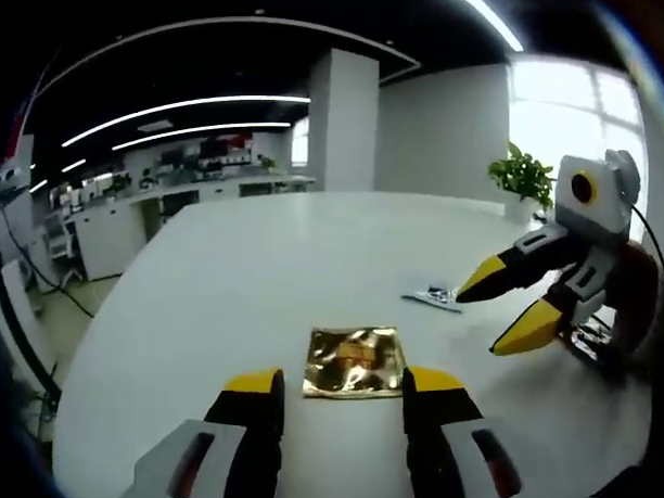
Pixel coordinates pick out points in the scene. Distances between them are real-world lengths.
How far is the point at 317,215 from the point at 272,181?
2.039 m

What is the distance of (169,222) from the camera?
1.642 ft

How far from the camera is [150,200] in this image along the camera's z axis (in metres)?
2.056

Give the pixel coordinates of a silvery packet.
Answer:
(591,341)

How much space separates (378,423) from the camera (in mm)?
91

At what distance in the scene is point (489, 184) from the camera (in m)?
2.134

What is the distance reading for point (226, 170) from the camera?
182.07 inches

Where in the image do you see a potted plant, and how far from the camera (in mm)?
(521, 176), 731 mm

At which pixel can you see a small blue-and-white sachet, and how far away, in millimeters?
(432, 295), 213 millimeters

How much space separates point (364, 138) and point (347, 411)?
3.184 m

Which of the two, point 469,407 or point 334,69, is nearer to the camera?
point 469,407

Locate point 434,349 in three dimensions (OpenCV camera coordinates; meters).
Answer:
(0.074, 0.072, 0.142)

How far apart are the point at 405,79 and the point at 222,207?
3.785 meters

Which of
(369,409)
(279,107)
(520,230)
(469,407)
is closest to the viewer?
(469,407)

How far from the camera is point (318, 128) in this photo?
2.787 meters

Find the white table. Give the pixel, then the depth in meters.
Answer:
[231,284], 0.222 meters

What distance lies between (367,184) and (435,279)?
3015 millimetres

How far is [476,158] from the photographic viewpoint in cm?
221.8

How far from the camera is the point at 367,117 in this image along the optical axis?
273.9 cm

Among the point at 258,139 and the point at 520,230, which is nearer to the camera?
the point at 520,230

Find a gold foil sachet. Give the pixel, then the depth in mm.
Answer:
(354, 360), 135 mm

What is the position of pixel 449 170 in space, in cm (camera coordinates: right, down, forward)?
(152.3, -104.9, 261.3)
